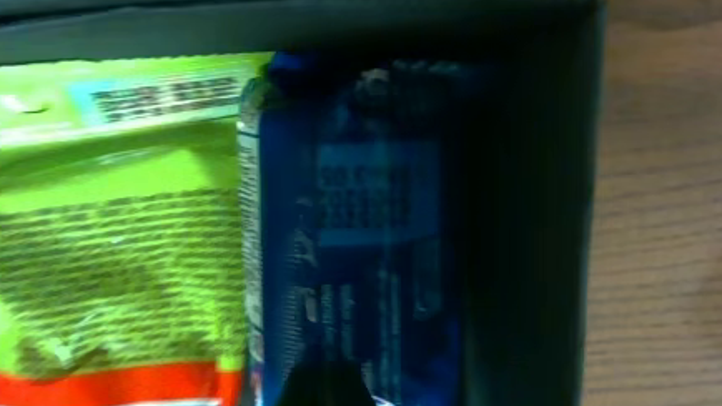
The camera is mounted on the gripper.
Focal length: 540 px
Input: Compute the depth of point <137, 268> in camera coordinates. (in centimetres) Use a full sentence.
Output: The camera is separated from point <137, 268> by 11.4 cm.
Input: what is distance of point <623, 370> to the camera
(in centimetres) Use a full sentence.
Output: Looking through the camera, point <623, 370> is about 15.7 cm away.
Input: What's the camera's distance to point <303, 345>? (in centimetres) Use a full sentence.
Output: From where the picture was taken, point <303, 345> is about 9.4 cm away.
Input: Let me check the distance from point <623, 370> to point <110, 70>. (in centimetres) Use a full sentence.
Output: The distance of point <623, 370> from point <110, 70> is about 15.3 cm.
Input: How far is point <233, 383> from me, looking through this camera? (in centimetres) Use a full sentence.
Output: In this image, the depth of point <233, 383> is roughly 11.4 cm.
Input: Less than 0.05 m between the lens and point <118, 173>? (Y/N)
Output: N
